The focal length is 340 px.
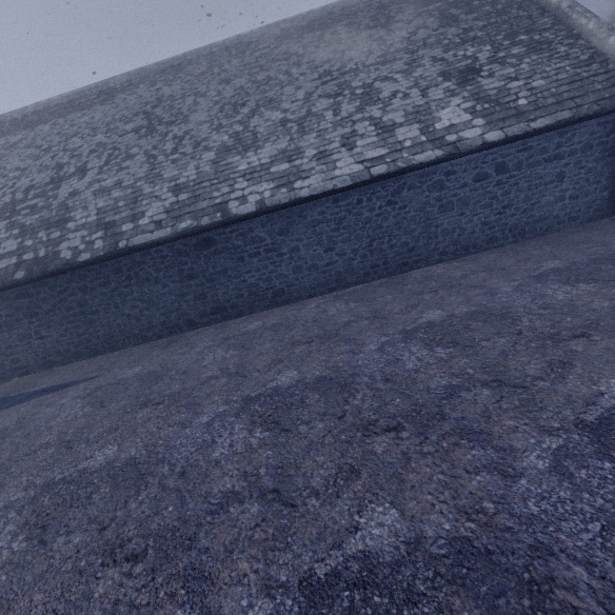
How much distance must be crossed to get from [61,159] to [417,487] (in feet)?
48.2

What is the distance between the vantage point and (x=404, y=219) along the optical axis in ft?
31.4

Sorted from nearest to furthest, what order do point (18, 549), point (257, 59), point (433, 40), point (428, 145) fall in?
point (18, 549)
point (428, 145)
point (433, 40)
point (257, 59)

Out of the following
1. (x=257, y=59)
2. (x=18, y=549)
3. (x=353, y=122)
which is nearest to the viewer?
(x=18, y=549)

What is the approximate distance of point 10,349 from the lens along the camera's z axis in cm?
1027

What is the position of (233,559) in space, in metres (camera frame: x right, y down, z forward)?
(-0.75, 2.53, 3.35)

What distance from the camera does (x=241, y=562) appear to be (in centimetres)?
330

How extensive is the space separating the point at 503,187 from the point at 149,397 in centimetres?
1044

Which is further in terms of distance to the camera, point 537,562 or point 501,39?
point 501,39

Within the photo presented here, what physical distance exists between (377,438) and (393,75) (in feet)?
36.2

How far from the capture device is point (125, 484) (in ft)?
15.6

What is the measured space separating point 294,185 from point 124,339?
697 cm

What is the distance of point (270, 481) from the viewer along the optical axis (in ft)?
13.6

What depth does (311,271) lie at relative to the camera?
9.94 meters

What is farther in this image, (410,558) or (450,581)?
(410,558)

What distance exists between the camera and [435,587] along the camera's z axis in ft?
8.97

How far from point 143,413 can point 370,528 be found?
496 centimetres

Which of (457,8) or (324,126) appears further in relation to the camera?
(457,8)

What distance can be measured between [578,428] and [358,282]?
685cm

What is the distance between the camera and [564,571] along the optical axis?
103 inches

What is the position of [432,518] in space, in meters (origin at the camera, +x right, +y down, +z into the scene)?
(1.19, 2.02, 3.24)

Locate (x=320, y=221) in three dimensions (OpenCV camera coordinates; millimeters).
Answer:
(348, -2403, 9474)

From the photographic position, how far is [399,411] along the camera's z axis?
4.71 m
